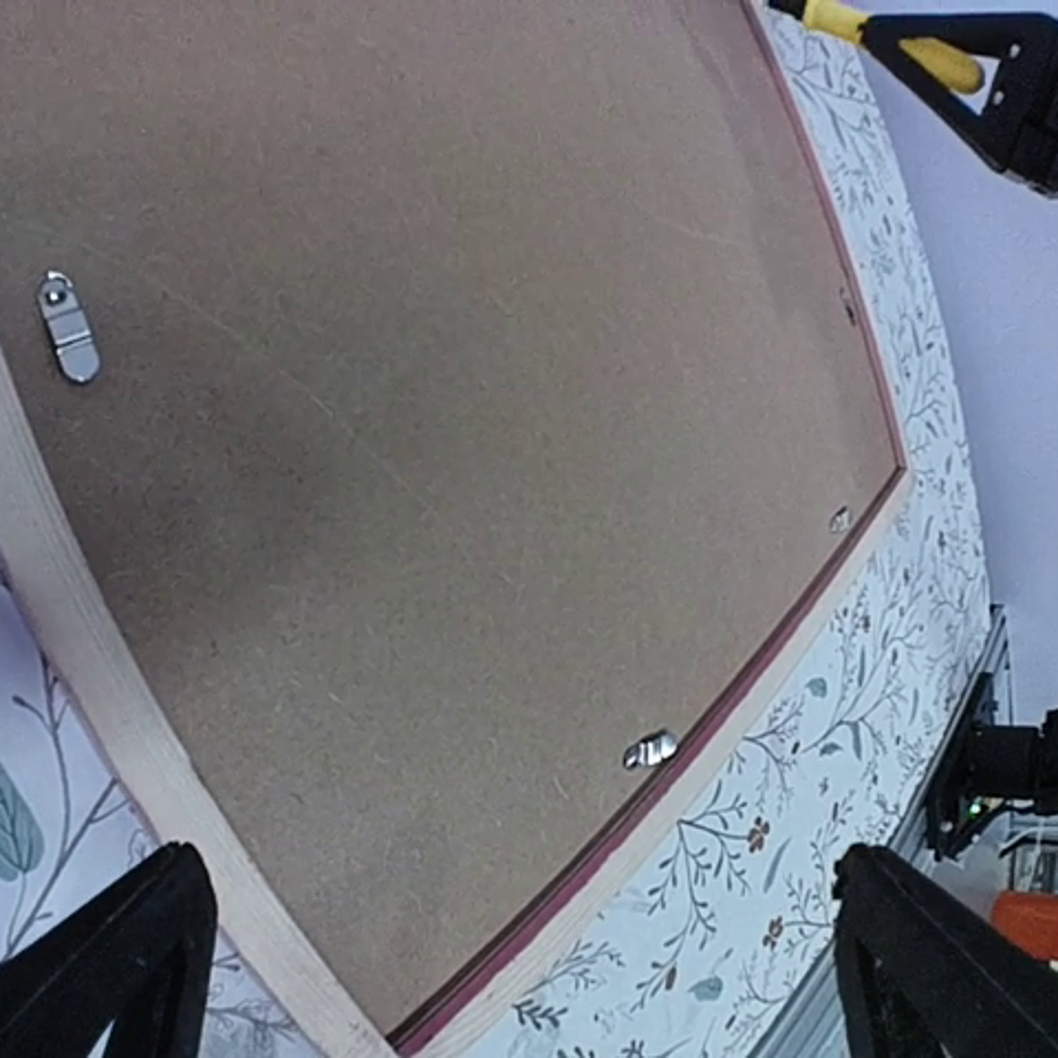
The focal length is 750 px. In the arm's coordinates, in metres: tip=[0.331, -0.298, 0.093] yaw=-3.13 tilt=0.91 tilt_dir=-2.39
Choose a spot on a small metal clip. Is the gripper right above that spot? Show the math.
Small metal clip: at (58, 303)
Spot straight below the gripper: (276, 789)
Error right in the image ~ -0.053 m
Error up in the image ~ 0.098 m
Image right, in the arm's axes = (cos(yaw), sin(yaw)) = (cos(-3.13), sin(-3.13)) = (-1.000, -0.012)
Image up, in the arm's axes = (-sin(yaw), cos(yaw)) = (0.012, -1.000)
Move = error right * image right + error up * image up = -0.053 * (-1.000, -0.012) + 0.098 * (0.012, -1.000) = (0.054, -0.097) m
New position = tip + move = (0.331, -0.298) + (0.054, -0.097) = (0.385, -0.395) m
Distance to move = sqrt(0.054**2 + (-0.097)**2) = 0.111 m
Lined up (within 0.02 m)? 0.111 >= 0.02, so no
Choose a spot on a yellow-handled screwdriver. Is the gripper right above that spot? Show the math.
Yellow-handled screwdriver: at (951, 65)
Spot straight below the gripper: (276, 789)
Error right in the image ~ 0.202 m
Error up in the image ~ 0.250 m
Image right, in the arm's axes = (cos(yaw), sin(yaw)) = (cos(-3.13), sin(-3.13)) = (-1.000, -0.012)
Image up, in the arm's axes = (-sin(yaw), cos(yaw)) = (0.012, -1.000)
Move = error right * image right + error up * image up = 0.202 * (-1.000, -0.012) + 0.250 * (0.012, -1.000) = (-0.199, -0.252) m
New position = tip + move = (0.331, -0.298) + (-0.199, -0.252) = (0.132, -0.550) m
Distance to move = sqrt((-0.199)**2 + (-0.252)**2) = 0.321 m
Lined up (within 0.02 m)? 0.321 >= 0.02, so no
